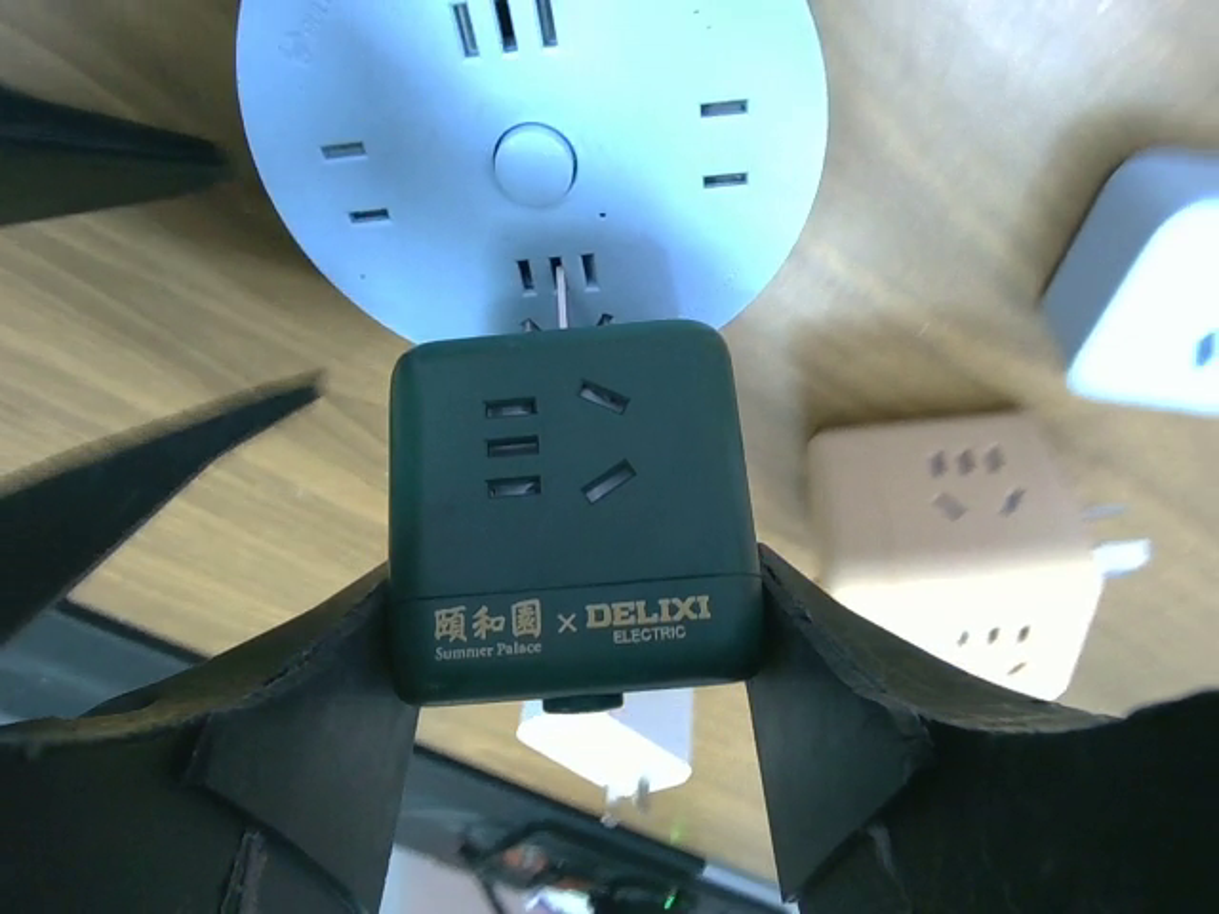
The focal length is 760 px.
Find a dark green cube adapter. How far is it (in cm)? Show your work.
Pixel: (574, 547)
Opposite edges: (391, 534), (750, 504)
Apparent size = √((750 - 391)² + (534 - 504)²) = 360 px
Real size ≈ 5.4 cm
Depth = focal length × real size / apparent size = 760 × 5.4 / 360 = 11.4 cm
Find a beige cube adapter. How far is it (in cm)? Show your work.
Pixel: (955, 543)
Opposite edges: (821, 574), (1092, 550)
Apparent size = √((1092 - 821)² + (574 - 550)²) = 272 px
Real size ≈ 6.1 cm
Depth = focal length × real size / apparent size = 760 × 6.1 / 272 = 17.0 cm
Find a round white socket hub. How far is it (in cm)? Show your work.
Pixel: (454, 151)
Opposite edges: (259, 171), (819, 171)
Apparent size = 819 - 259 = 560 px
Real size ≈ 9.7 cm
Depth = focal length × real size / apparent size = 760 × 9.7 / 560 = 13.2 cm
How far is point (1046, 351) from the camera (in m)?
0.188
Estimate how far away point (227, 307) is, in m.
0.196
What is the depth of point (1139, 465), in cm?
21.2
